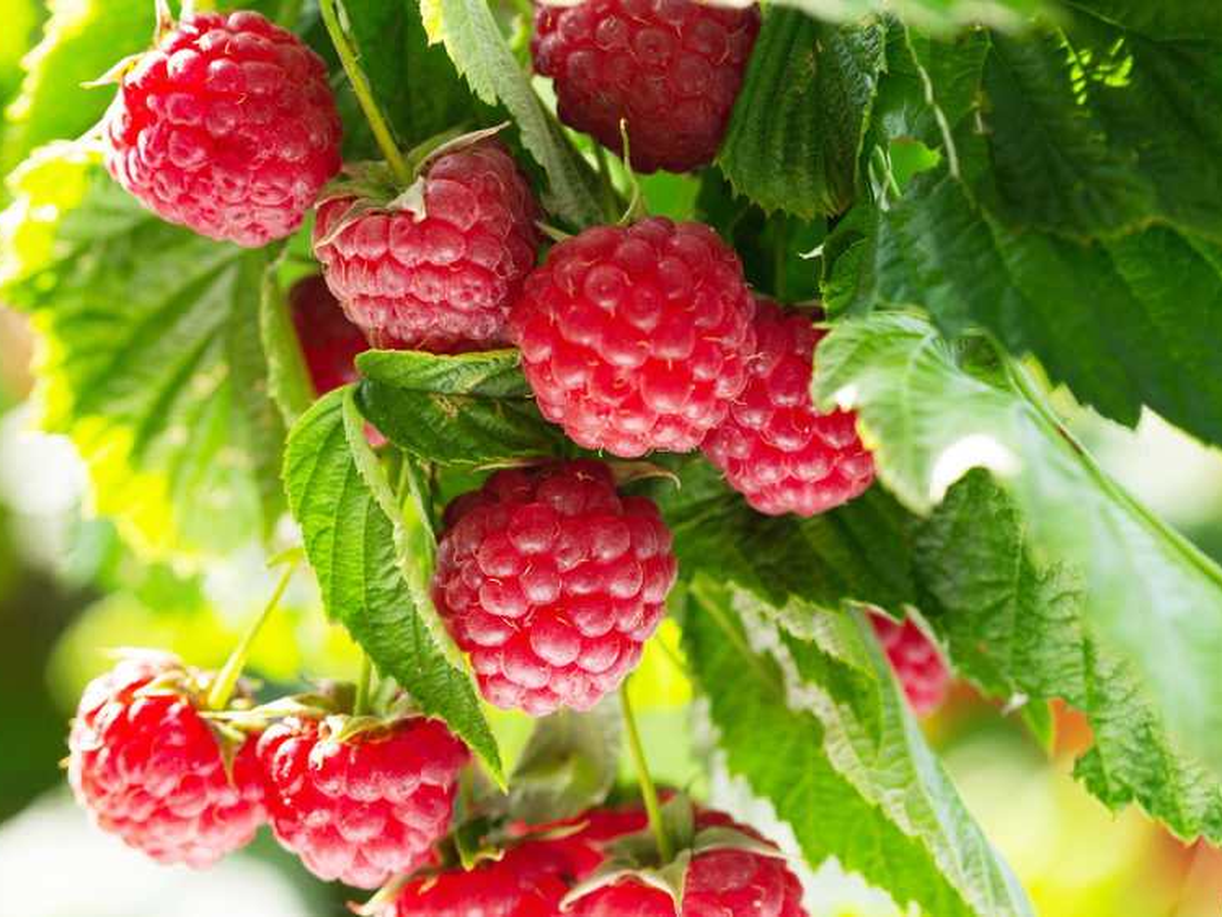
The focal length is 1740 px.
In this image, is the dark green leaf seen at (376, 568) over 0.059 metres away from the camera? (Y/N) Y.
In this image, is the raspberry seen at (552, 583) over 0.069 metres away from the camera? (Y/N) Y.
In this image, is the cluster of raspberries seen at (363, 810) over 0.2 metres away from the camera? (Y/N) N.
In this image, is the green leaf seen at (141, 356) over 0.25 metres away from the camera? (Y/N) N.
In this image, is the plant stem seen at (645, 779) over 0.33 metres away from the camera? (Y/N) N.
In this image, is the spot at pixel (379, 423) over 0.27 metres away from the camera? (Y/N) N.
